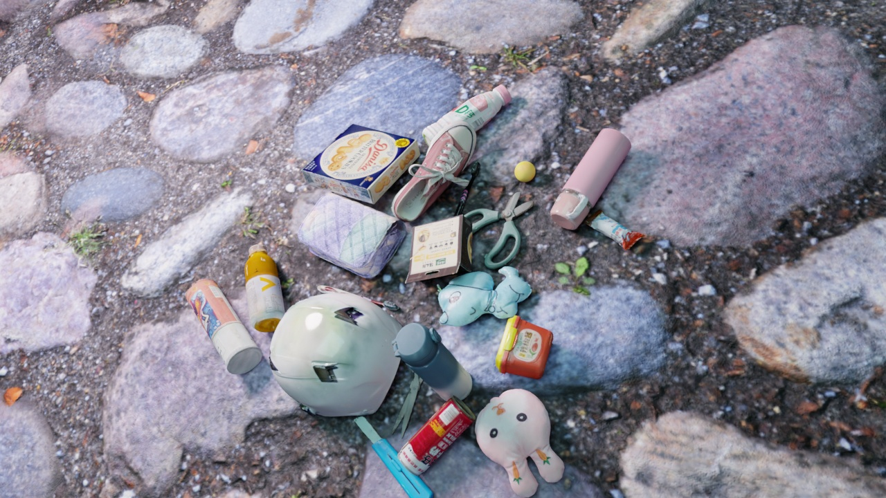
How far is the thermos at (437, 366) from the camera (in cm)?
100.9
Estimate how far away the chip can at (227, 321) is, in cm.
126.7
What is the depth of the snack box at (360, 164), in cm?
133.7
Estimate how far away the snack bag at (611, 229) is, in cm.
113.0
